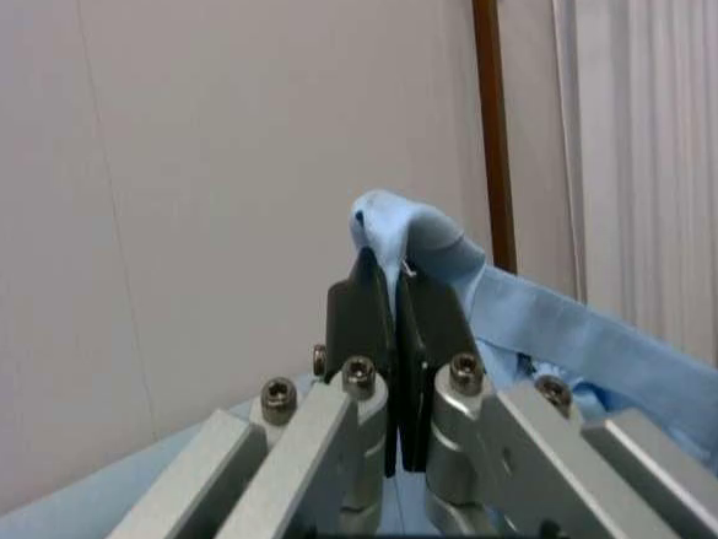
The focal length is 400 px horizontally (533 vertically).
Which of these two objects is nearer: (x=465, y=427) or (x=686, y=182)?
(x=465, y=427)

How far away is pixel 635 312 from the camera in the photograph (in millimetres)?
1074

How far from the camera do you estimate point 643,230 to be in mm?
1005

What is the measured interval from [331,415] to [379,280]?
57 millimetres

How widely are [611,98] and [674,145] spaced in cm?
16.0

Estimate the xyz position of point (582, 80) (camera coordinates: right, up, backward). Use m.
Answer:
(0.575, 0.365, -1.048)

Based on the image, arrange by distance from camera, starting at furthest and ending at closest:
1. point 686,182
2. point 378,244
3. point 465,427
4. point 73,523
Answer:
1. point 686,182
2. point 73,523
3. point 378,244
4. point 465,427

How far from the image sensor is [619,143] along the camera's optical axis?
1.022 m

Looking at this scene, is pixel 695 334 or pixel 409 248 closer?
pixel 409 248

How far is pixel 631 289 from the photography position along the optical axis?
3.513ft

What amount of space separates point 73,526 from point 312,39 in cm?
61.3

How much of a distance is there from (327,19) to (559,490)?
2.279 ft

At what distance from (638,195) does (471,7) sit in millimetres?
539

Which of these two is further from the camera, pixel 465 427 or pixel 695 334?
pixel 695 334

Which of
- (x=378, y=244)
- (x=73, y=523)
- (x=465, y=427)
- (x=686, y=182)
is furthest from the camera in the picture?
(x=686, y=182)

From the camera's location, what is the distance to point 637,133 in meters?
0.968

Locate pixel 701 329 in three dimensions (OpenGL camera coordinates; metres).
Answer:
(0.800, -0.106, -0.953)

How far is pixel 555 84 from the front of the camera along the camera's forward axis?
3.520ft

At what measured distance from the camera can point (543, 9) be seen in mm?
1042

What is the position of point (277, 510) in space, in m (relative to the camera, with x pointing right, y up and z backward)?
(-0.013, -0.028, -0.061)

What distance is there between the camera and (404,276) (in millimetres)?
129

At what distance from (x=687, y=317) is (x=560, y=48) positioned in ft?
1.913

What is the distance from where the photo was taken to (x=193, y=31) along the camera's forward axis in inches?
22.69
